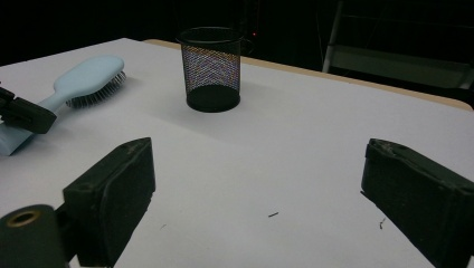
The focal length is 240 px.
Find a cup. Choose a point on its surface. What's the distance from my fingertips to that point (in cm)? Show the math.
Where the fingertips would meet: at (255, 147), depth ~ 11.2 cm
Cup: at (209, 42), depth ~ 28.5 cm
Forward = object depth - fingertip depth = 28.5 - 11.2 = 17.3 cm
Right of the fingertips ~ -4.0 cm
Down from the fingertips ~ -11.3 cm
Total distance = sqrt(forward**2 + right**2 + down**2) = sqrt(17.3**2 + (-4.0)**2 + (-11.3)**2) = 21.0 cm
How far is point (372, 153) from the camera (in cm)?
8.7
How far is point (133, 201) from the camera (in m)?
0.07
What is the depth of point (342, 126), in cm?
32.1
